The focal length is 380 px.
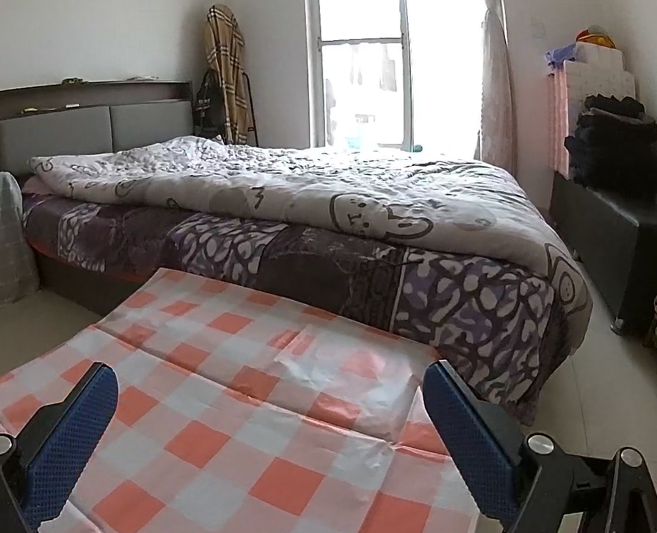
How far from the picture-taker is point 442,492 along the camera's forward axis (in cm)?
31.4

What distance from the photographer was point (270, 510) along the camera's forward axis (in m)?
0.30

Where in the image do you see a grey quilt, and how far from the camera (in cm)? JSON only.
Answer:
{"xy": [303, 194], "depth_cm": 79.1}

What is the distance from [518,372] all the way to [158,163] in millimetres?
1691

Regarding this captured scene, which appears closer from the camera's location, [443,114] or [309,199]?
[309,199]

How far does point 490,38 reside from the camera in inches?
76.75

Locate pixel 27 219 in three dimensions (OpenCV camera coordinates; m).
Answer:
(-1.146, -0.183, 1.103)

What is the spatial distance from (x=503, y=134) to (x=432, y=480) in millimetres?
2315

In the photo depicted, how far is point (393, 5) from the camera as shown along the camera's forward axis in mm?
2243

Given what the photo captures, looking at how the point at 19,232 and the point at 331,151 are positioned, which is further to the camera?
the point at 331,151

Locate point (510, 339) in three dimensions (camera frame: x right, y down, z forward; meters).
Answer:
(0.286, 0.112, 0.529)

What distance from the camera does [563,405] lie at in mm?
754

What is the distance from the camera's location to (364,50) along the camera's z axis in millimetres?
2460

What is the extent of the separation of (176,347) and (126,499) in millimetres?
268

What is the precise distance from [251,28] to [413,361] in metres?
2.99

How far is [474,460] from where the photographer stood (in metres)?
0.08

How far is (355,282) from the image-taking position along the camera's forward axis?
2.133 feet

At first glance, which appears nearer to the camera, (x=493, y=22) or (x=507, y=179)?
(x=507, y=179)
